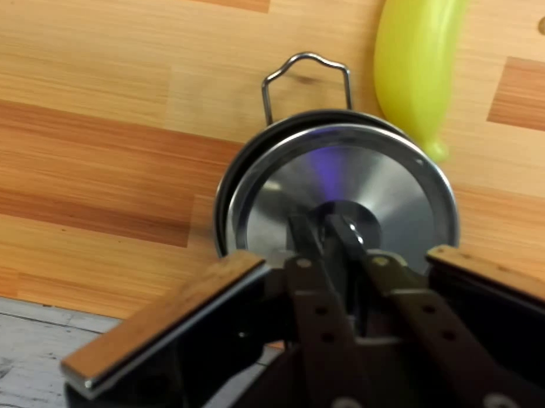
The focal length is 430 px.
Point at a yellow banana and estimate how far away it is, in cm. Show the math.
Pixel: (417, 57)
Endpoints: (373, 60), (452, 73)
Apparent size = sqrt((452 - 373)**2 + (73 - 60)**2) = 80 px
True size ~ 3.3 cm
Depth = focal length * true size / apparent size = 430 * 3.3 / 80 = 17.7 cm
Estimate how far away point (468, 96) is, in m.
0.207
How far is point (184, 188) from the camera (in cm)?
22.9
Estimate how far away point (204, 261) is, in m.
0.240
